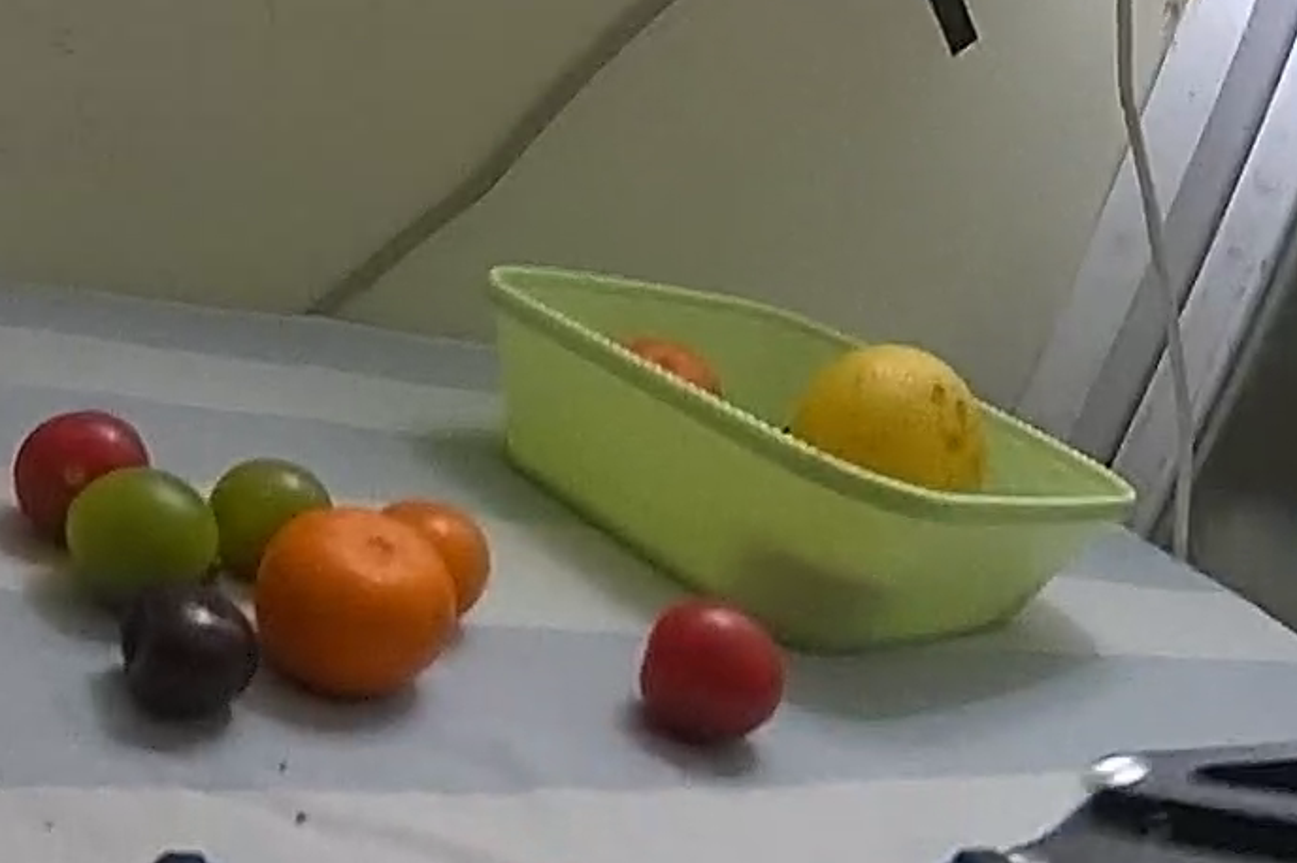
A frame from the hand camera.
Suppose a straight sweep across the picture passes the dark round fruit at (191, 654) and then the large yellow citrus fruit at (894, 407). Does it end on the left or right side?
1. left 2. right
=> 2
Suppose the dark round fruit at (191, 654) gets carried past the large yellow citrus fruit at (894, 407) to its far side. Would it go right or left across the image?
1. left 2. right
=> 2
